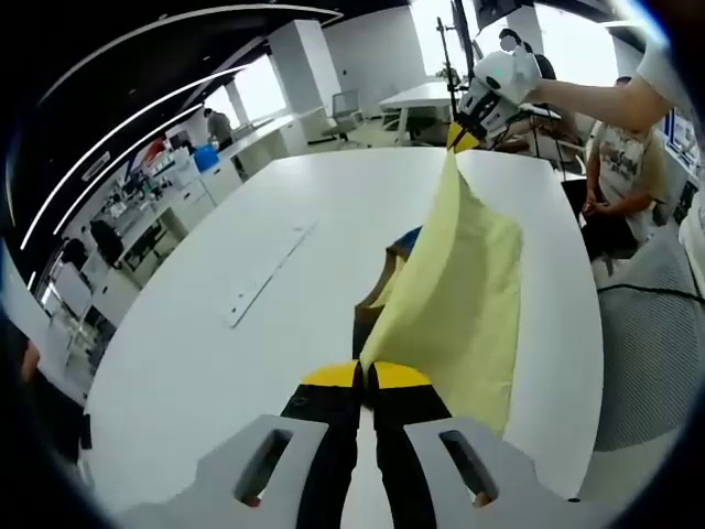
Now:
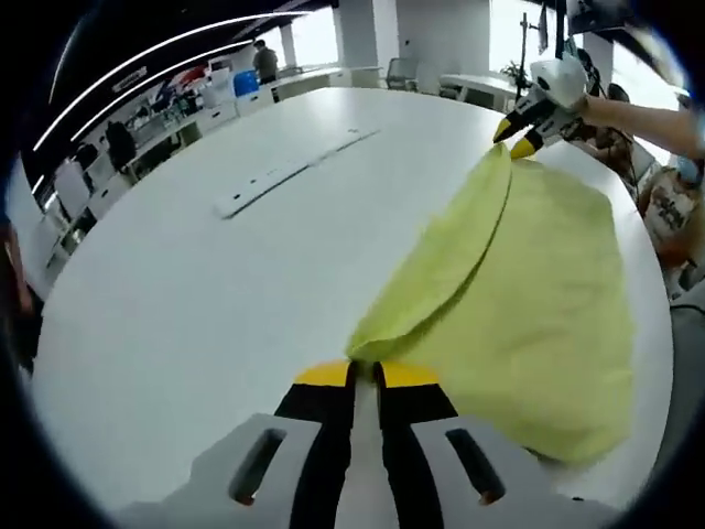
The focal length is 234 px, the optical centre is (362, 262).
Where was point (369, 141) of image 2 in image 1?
[309, 240]
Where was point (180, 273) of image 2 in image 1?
[216, 368]
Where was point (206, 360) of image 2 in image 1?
[247, 411]
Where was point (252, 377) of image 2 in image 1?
[271, 413]
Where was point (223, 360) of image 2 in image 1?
[256, 409]
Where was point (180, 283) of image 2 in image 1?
[218, 374]
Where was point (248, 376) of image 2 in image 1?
[269, 413]
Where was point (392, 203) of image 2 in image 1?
[324, 301]
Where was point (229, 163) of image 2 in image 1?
[218, 276]
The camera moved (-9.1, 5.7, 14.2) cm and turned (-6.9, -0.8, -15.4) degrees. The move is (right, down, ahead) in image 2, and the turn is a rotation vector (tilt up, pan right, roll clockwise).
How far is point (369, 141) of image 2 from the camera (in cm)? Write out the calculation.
Same point in image 1: (309, 240)
Lens distortion: too large to triangulate
Estimated depth ~ 32.7 cm
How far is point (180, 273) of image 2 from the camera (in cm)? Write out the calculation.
Same point in image 1: (216, 368)
Lens distortion: too large to triangulate
Estimated depth ~ 18.0 cm
